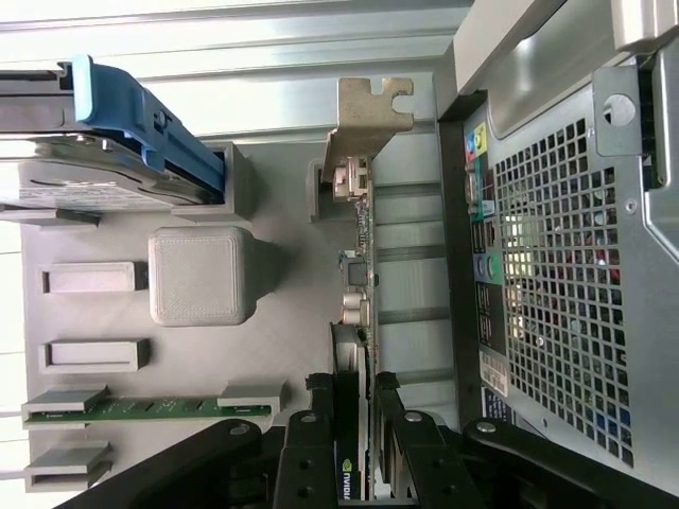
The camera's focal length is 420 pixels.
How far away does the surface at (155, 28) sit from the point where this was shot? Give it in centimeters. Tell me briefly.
The depth of the surface at (155, 28) is 26.3 centimetres.
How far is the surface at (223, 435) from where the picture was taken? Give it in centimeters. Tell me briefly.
The surface at (223, 435) has a depth from the camera of 9.6 centimetres.
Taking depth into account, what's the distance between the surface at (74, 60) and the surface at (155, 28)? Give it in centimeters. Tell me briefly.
As the crow flies, the surface at (74, 60) to the surface at (155, 28) is 19.9 centimetres.
